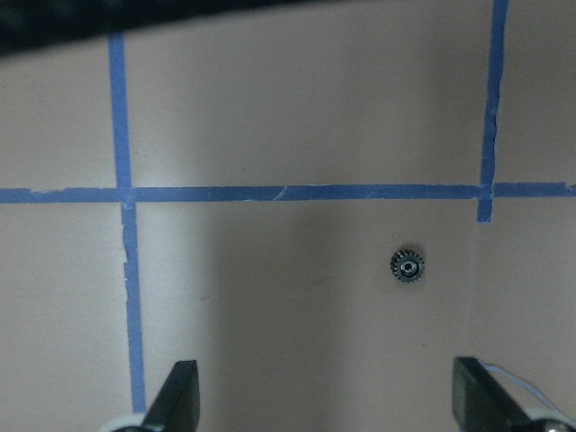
- From the wrist cam's point of view, where is the small dark toothed bearing gear @ <407, 265> relative to the gripper's aim, horizontally and vertically in cm? A rough figure will do. Number only. Count left and down as positive.
= (-7, -1)
- how much further does the gripper need to advance to be level with the small dark toothed bearing gear @ <407, 265>
Measure in cm. A rough figure will do. Number only.
= 13
